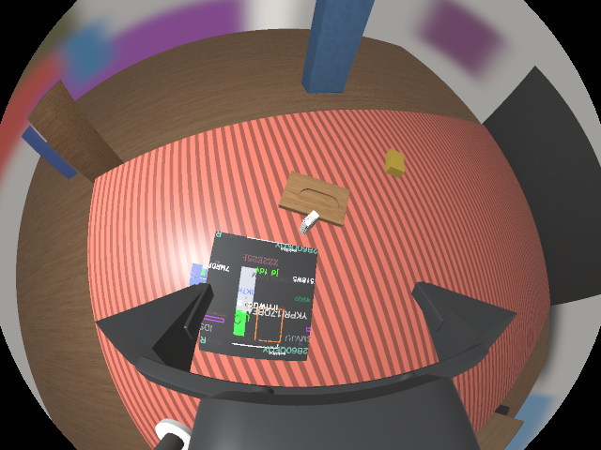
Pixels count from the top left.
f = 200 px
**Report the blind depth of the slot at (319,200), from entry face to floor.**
0.5 cm.

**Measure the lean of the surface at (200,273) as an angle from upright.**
90 deg.

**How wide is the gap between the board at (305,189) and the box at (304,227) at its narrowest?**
0.8 cm.

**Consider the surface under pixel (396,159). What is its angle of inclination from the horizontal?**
0 deg.

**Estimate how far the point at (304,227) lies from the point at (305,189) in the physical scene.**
8.6 cm.

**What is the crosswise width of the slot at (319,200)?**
3.6 cm.

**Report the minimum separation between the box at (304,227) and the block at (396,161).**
21.9 cm.

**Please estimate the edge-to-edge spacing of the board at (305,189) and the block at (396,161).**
11.9 cm.

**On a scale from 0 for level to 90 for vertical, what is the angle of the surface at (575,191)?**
90 deg.

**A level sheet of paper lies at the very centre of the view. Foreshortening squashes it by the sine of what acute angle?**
70 deg.

